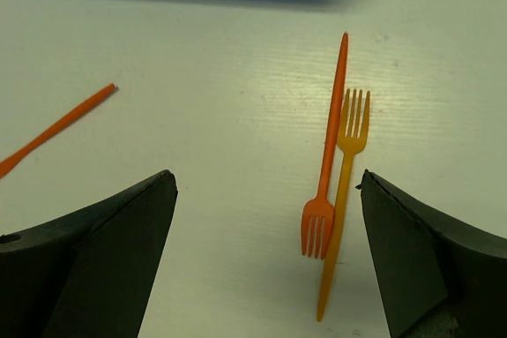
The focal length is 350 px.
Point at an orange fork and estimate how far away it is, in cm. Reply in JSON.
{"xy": [316, 216], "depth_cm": 26.5}
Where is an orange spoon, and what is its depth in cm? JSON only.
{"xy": [9, 163], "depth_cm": 33.9}
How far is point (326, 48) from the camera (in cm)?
27.6
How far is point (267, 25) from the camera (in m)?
0.289
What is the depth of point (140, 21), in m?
0.316
